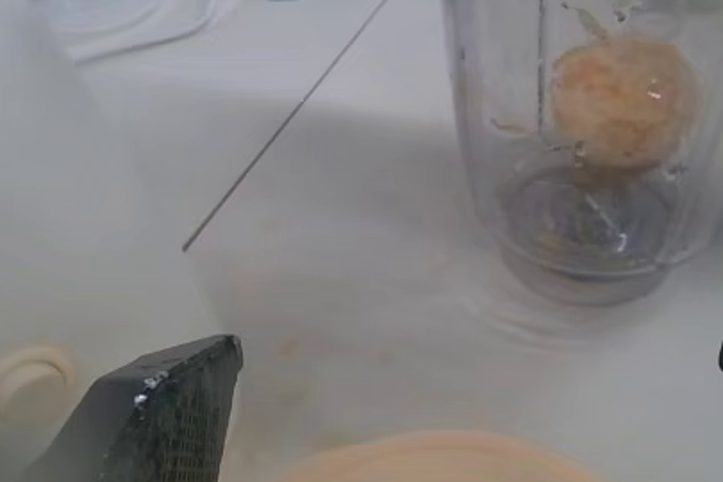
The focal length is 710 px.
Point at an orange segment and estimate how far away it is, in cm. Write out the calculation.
Pixel: (623, 100)
Endpoints: (550, 101), (697, 101)
Size in the image = 697 - 550 = 147 px
Real size ~ 4.1 cm
Distance from the camera = focal length * real size / size in the image = 710 * 4.1 / 147 = 19.8 cm
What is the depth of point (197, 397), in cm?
8.2
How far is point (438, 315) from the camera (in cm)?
27.5
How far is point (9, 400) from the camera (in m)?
0.15
